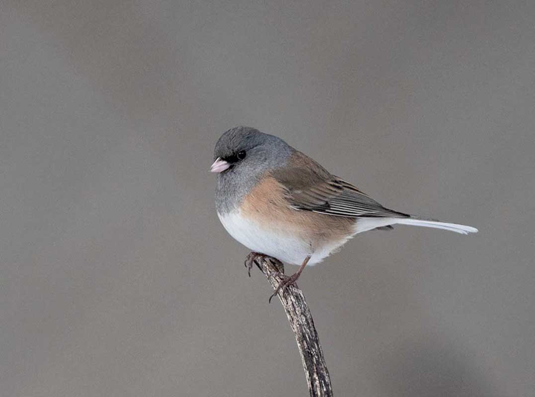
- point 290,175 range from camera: 46.2 cm.
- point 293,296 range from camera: 43.0 cm.
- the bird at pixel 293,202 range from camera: 45.4 cm.
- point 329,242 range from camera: 45.9 cm.
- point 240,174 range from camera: 45.0 cm.
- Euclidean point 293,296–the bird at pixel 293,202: 5.1 cm.
